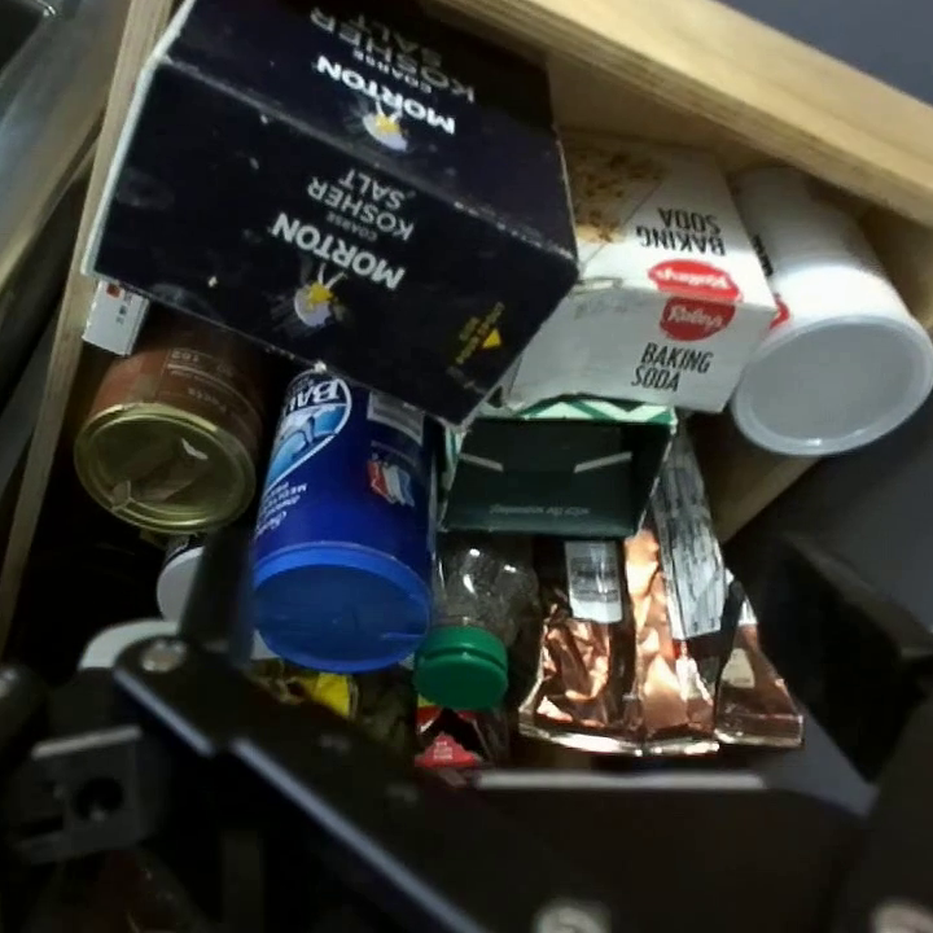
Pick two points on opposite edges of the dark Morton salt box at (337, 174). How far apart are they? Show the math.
Real size ≈ 13.0 cm
Edge pixels: (138, 91), (578, 275)
Size in the image = √((578 - 138)² + (275 - 91)²) = 477 px
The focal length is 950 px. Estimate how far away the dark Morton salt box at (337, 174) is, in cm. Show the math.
Distance = focal length × real size / size in the image = 950 × 13.0 / 477 = 25.9 cm
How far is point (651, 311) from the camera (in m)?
0.336
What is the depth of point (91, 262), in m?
0.284
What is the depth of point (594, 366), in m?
0.355
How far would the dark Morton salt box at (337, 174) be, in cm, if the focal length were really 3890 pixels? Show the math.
Distance = focal length × real size / size in the image = 3890 × 13.0 / 477 = 106.0 cm
